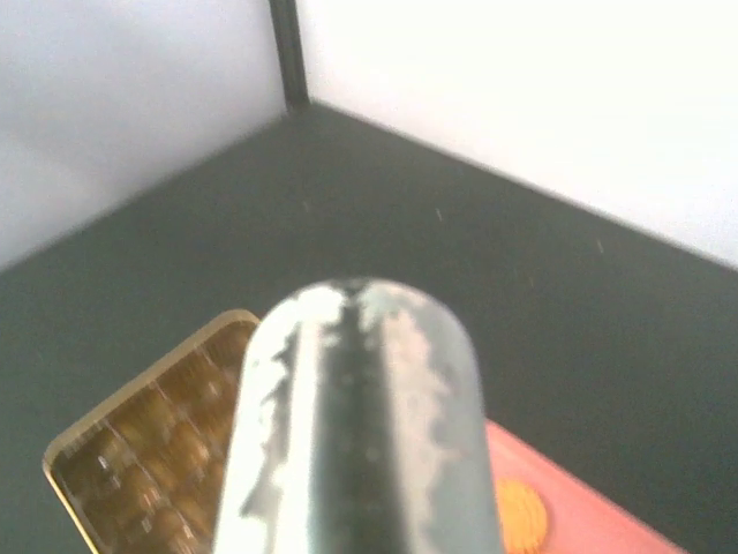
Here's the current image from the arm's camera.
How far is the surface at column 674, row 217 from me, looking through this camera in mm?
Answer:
540 mm
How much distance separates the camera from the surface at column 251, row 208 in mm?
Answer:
603 mm
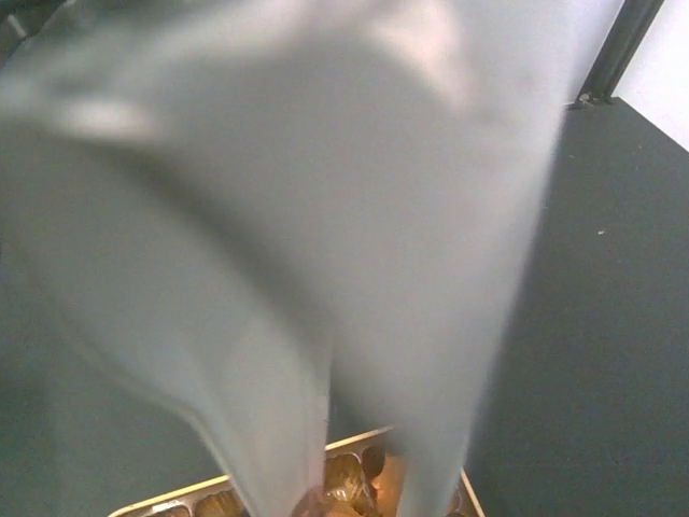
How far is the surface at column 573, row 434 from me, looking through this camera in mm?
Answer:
312 mm
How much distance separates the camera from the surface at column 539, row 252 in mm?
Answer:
420 mm
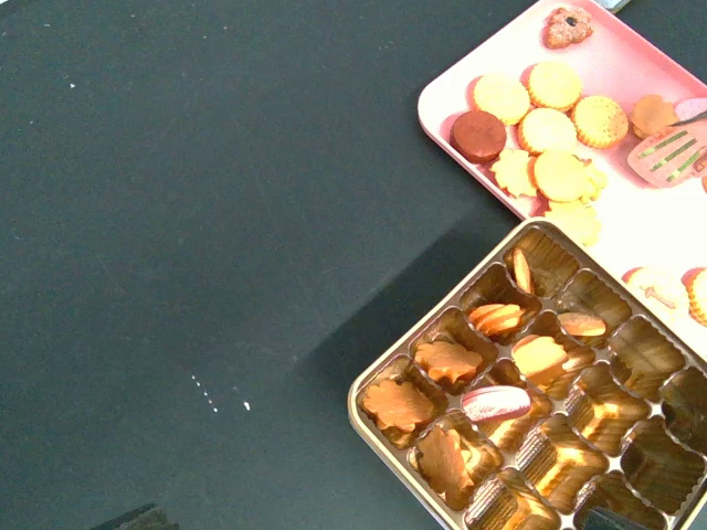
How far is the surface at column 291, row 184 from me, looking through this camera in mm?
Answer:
375 mm
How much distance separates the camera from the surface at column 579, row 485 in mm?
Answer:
265 mm
